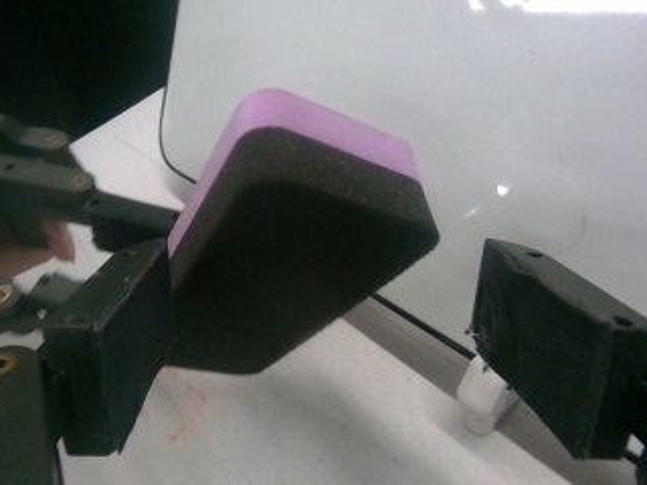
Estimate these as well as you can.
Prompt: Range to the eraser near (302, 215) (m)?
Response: About 0.086 m from the camera.

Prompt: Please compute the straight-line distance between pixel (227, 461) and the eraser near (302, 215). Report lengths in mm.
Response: Close to 141 mm.

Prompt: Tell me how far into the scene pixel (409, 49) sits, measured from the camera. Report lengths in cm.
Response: 17.4 cm or so.

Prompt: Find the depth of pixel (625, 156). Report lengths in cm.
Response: The camera is 12.8 cm from pixel (625, 156).

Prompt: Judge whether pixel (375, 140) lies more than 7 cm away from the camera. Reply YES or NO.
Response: YES.

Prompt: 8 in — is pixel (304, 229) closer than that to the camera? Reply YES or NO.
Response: YES.

